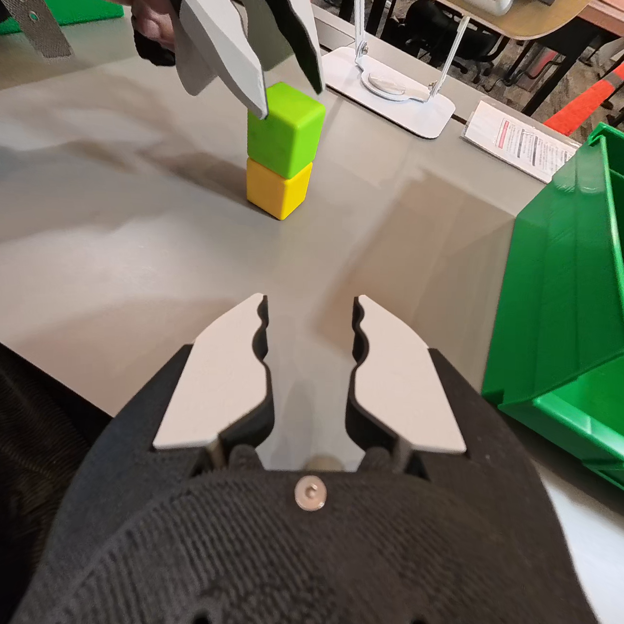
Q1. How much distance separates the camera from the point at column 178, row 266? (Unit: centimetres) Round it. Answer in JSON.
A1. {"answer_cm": 20}

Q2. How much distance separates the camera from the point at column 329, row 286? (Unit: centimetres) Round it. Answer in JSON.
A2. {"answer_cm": 22}

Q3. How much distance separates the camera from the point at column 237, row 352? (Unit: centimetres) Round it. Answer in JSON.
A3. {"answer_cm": 9}

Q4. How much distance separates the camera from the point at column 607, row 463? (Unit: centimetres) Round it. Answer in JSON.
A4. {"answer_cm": 15}

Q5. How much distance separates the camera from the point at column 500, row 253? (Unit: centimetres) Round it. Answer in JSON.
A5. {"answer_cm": 29}

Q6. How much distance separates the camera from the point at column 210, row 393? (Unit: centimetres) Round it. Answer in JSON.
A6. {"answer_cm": 7}

